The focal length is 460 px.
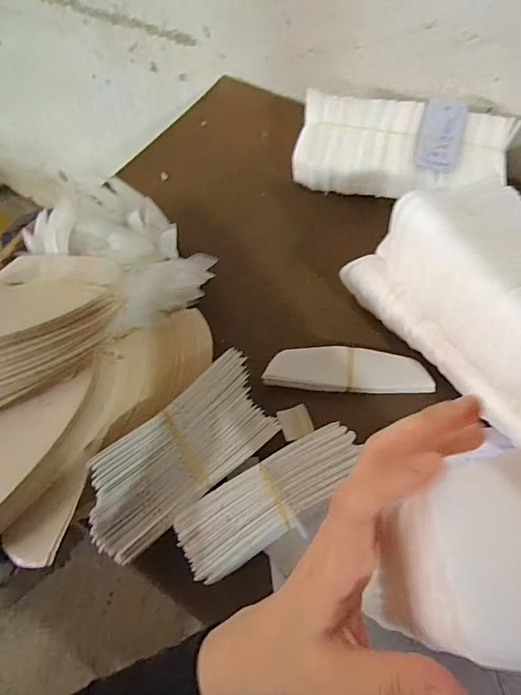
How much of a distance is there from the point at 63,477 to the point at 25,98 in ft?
3.677

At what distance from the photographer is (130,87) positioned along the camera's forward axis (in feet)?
3.160

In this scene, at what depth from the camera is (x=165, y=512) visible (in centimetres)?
41.4

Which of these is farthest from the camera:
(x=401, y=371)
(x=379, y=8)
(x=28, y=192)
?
(x=28, y=192)

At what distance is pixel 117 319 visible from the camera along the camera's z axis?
42.1 cm

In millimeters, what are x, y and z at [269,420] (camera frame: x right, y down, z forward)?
(9, 74, 469)

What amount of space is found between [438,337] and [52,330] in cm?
35.0

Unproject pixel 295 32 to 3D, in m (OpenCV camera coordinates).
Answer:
(0.052, -0.472, 0.673)

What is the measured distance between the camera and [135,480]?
0.412m

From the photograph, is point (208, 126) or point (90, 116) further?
point (90, 116)

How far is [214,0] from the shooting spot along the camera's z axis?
0.698m

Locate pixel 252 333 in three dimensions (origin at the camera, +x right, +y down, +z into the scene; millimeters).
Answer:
(-10, -17, 550)

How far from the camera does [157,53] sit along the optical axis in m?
0.831

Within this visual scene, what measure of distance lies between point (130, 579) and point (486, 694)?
2.776 ft

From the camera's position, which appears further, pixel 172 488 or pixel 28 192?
pixel 28 192

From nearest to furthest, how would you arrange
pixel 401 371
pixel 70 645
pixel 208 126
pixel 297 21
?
pixel 401 371
pixel 297 21
pixel 208 126
pixel 70 645

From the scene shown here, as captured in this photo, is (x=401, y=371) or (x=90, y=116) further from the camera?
(x=90, y=116)

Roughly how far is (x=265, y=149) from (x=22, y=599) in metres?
1.039

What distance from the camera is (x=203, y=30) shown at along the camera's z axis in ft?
2.449

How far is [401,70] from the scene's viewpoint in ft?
2.100

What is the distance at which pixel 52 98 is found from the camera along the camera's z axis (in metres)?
1.100

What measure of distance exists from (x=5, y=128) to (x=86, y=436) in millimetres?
1288

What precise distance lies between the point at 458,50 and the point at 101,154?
90.8 cm
